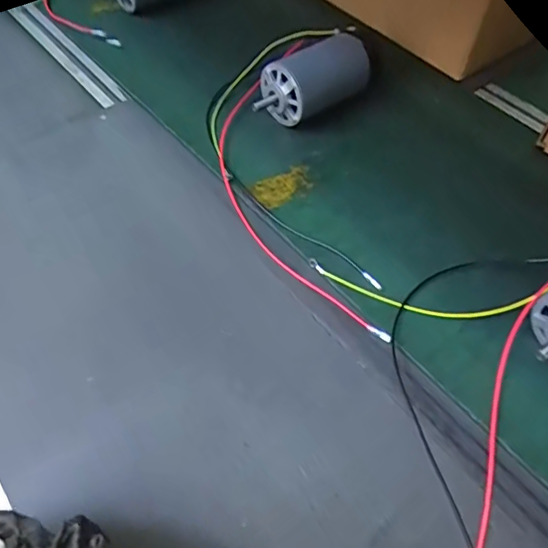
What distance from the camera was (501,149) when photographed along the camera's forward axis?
2.235 ft

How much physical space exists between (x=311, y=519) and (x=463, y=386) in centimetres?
18.7

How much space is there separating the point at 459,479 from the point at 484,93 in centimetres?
54.8

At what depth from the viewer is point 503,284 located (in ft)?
1.80

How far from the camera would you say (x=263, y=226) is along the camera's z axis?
567 mm

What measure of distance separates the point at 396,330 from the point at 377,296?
4.4 centimetres

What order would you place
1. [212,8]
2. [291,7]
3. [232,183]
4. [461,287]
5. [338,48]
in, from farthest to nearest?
[212,8]
[291,7]
[338,48]
[232,183]
[461,287]

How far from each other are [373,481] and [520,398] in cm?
15.7

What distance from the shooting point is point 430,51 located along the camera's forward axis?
757 mm

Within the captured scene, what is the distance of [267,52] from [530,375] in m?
0.50

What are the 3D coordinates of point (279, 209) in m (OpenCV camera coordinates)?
(0.006, -0.074, 0.592)

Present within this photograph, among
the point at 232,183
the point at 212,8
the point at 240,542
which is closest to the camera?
the point at 240,542

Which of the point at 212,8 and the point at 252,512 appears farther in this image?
the point at 212,8

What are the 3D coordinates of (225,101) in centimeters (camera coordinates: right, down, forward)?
(-6.5, -23.0, 68.5)

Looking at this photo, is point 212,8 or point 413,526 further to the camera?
point 212,8

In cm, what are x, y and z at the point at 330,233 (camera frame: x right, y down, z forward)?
(6.3, -4.5, 57.0)

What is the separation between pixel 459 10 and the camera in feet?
2.25

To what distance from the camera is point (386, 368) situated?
47.2 centimetres

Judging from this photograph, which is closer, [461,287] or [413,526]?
[413,526]

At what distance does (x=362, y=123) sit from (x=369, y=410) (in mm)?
391

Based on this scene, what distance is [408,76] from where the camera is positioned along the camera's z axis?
715mm

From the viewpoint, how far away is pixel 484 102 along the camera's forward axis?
0.72 metres

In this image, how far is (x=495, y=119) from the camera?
705 mm
